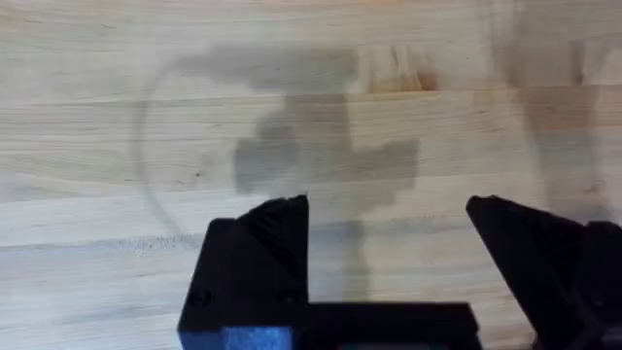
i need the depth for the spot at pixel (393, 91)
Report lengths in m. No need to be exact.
It's roughly 0.36 m from the lens.
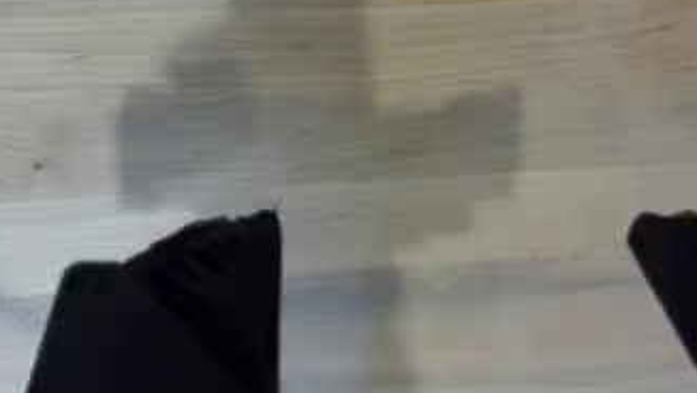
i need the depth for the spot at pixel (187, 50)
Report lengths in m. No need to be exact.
It's roughly 0.35 m from the lens.
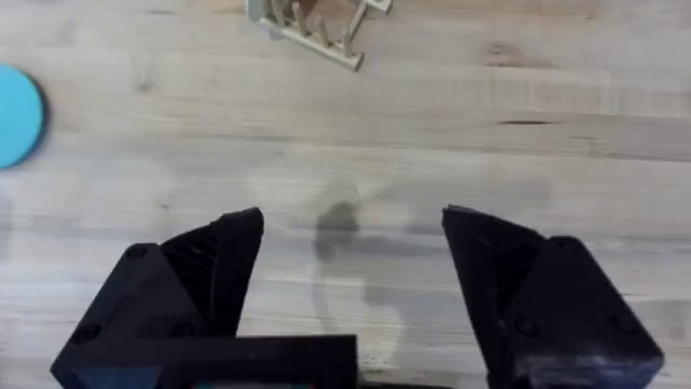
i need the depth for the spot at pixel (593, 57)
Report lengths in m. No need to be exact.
It's roughly 0.41 m from the lens.
